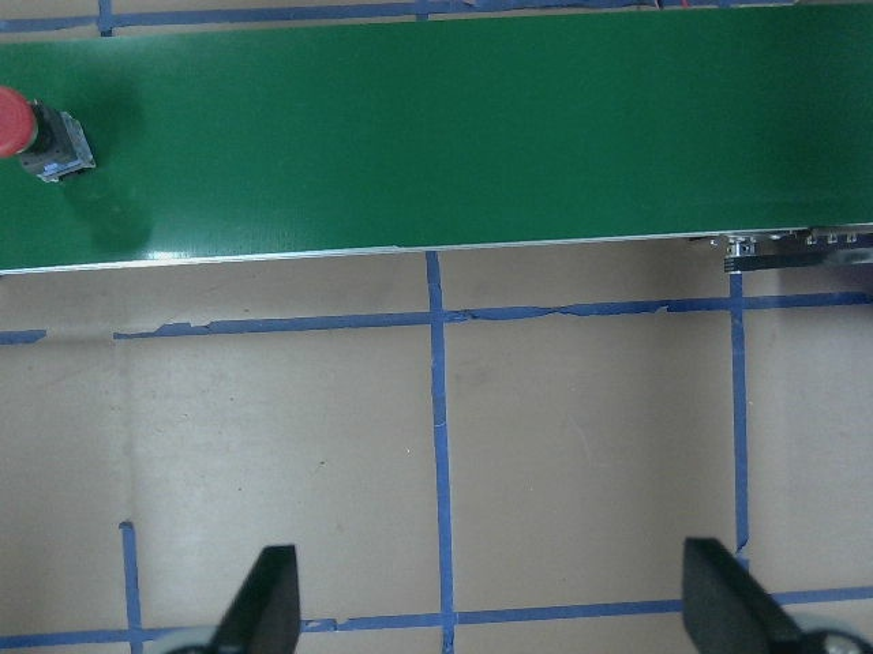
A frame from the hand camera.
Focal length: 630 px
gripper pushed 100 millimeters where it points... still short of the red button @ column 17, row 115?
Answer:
yes
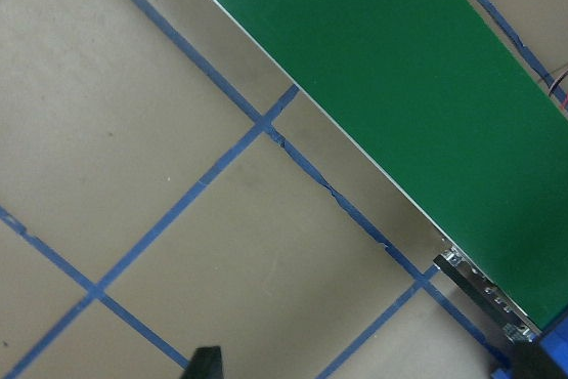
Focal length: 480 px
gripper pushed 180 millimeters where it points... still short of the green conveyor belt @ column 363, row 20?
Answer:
yes
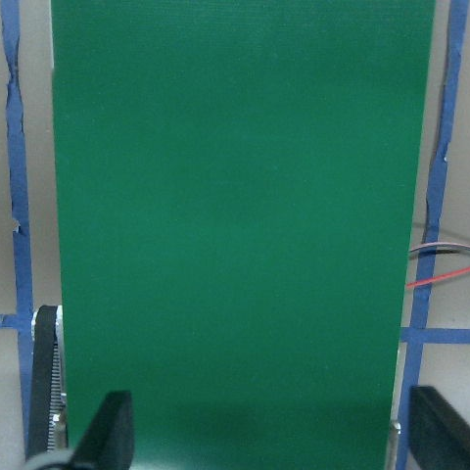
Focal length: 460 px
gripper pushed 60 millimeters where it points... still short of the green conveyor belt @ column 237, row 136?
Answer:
no
